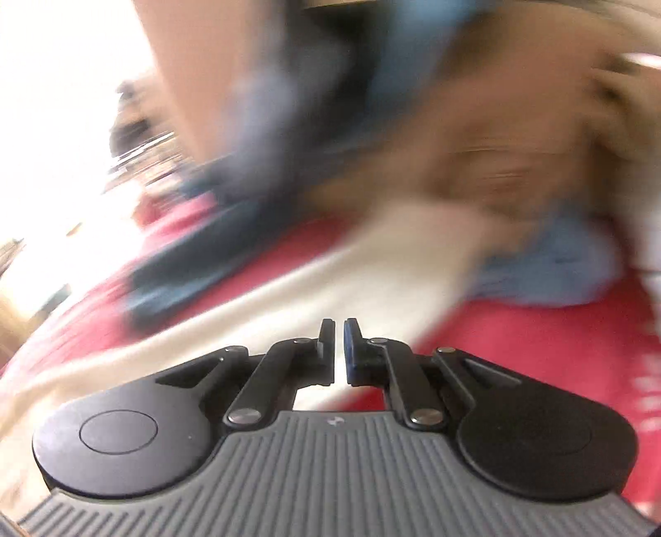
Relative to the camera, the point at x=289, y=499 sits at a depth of 1.6 in.
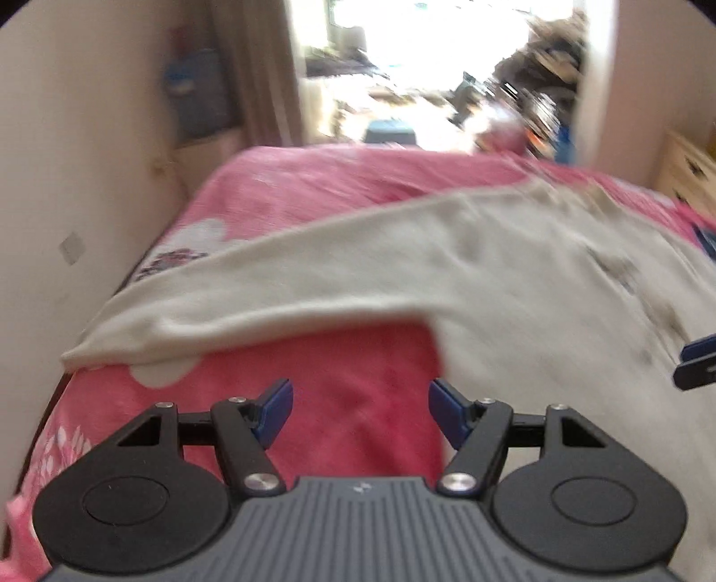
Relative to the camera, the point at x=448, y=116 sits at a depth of 74.4 in.
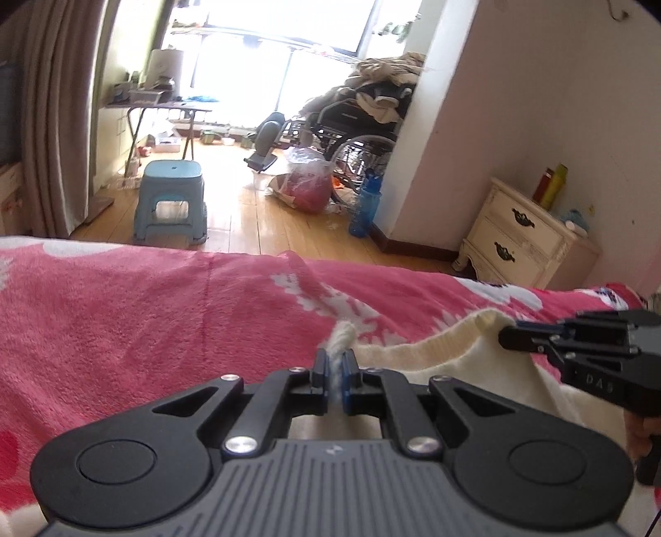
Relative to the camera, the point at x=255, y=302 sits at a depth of 9.8 in.
